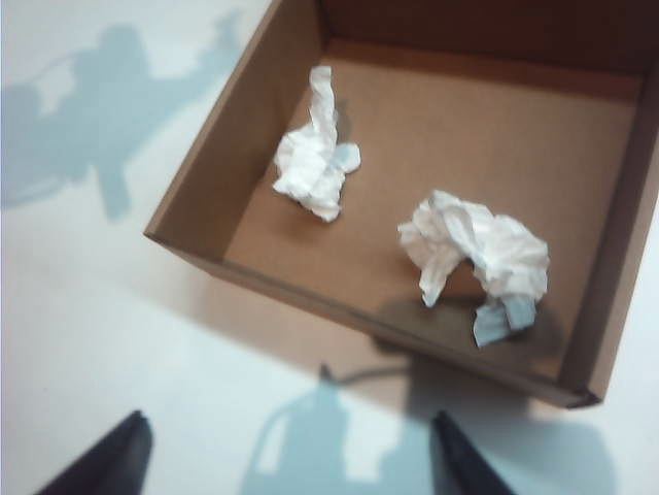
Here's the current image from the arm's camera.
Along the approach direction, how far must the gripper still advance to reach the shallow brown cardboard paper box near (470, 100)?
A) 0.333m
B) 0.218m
B)

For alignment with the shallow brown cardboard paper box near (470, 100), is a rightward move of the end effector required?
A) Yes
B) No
A)

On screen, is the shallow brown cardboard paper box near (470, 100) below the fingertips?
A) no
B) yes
A)

